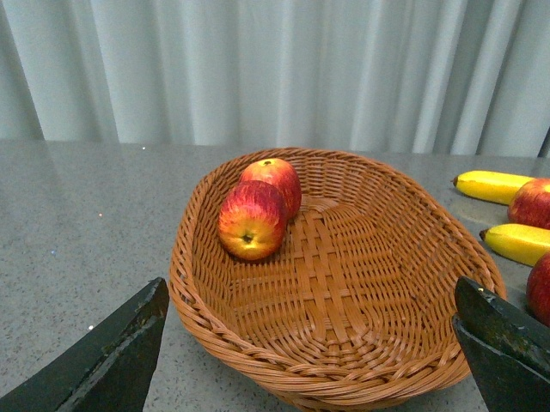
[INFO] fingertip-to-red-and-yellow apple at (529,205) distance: 39 cm.
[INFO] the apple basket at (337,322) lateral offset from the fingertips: Right: 4 cm.
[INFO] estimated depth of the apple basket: 26 cm.
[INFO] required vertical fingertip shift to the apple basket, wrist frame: Down: 14 cm.
